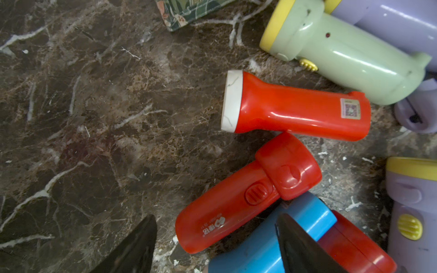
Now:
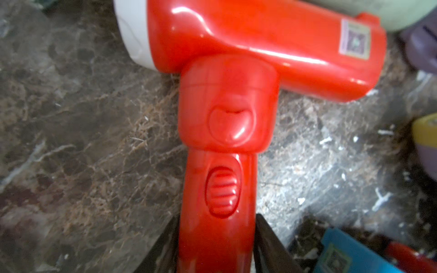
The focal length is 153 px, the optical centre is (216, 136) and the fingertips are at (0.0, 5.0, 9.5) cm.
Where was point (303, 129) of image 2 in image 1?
[309, 141]
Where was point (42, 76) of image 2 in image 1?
[160, 68]
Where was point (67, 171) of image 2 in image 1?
[159, 125]
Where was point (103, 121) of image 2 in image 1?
[187, 102]
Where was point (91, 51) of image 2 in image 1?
[190, 60]
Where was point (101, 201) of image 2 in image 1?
[173, 148]
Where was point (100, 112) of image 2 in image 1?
[186, 96]
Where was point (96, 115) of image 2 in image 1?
[184, 98]
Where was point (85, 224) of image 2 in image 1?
[161, 158]
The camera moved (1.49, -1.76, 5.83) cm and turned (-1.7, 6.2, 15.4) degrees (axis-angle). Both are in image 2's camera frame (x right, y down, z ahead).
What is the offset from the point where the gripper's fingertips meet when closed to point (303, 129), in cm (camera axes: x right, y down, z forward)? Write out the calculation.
In image 1: (309, 141)
Lens distortion: small
Without the rotation = (309, 141) rotated by (1.7, -6.2, -15.4) degrees = (286, 115)
Parallax in x = 286 - 303 = -17 px
Pixels from centre = 286 - 216 = 70 px
Depth = (focal length * move right - pixels from centre * move ahead) / parallax = (153 * 1.49 - 70 * 5.83) / (-17) = (227.97 - 408.1) / (-17) = -180.13 / (-17) = 10.6 cm
Right of the camera = (x - centre x) * depth / focal length = (303 - 216) * 10.6 / 153 = 6.0 cm
Down from the camera = (y - centre y) * depth / focal length = (129 - 136) * 10.6 / 153 = -0.5 cm
Offset = (right, down, depth) - fingertips = (6.0, -0.5, 10.6) - (0.0, 5.0, 9.5) = (6.0, -5.5, 1.1) cm
Between the fingers? no
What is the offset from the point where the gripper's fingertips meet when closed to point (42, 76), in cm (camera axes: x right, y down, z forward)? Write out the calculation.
In image 1: (160, 68)
Lens distortion: small
Without the rotation = (160, 68) rotated by (1.7, -6.2, -15.4) degrees = (122, 80)
Parallax in x = 122 - 42 = 80 px
Pixels from centre = 122 - 216 = -94 px
Depth = (focal length * move right - pixels from centre * move ahead) / parallax = (153 * 1.49 - (-94) * 5.83) / 80 = (227.97 - (-548.02)) / 80 = 775.99 / 80 = 9.7 cm
Right of the camera: about -11.0 cm
Down from the camera: about -3.6 cm
Offset = (right, down, depth) - fingertips = (-11.0, -3.6, 9.7) - (0.0, 5.0, 9.5) = (-11.0, -8.6, 0.2) cm
Between the fingers? no
